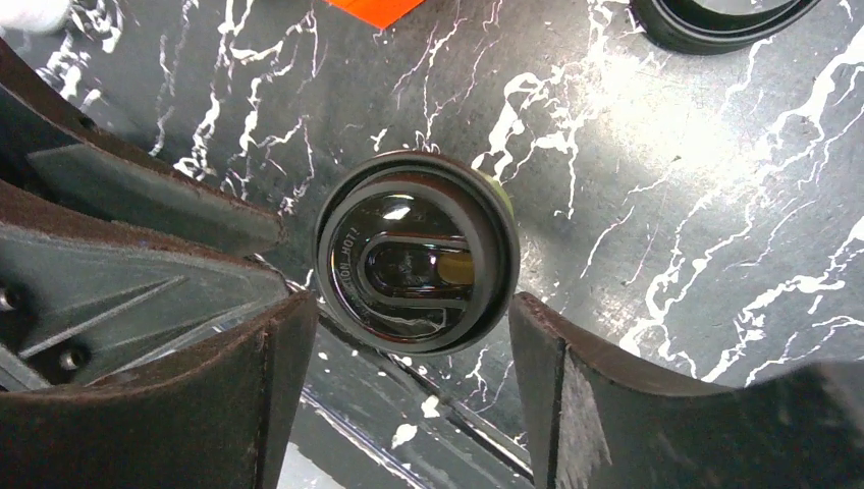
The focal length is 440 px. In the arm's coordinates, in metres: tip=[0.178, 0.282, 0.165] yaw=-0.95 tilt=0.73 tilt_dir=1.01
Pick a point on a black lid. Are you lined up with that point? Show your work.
Black lid: pixel (415, 236)
Where the gripper would land if it went straight down: (434, 280)
Offset right in the picture: about -0.007 m
Offset up in the picture: about 0.018 m
Picture right, in the arm's axes = (cos(yaw), sin(yaw)) = (cos(-0.95), sin(-0.95)) = (0.582, -0.813)
Picture up, in the arm's axes = (-sin(yaw), cos(yaw)) = (0.813, 0.582)
Move = offset right * picture right + offset up * picture up = -0.007 * (0.582, -0.813) + 0.018 * (0.813, 0.582) = (0.011, 0.016) m
Goal = tip + move = (0.178, 0.282) + (0.011, 0.016) = (0.189, 0.298) m
Distance to move = sqrt(0.011^2 + 0.016^2) = 0.019 m
Lined up (within 0.02 m)? 0.019 < 0.02, so yes
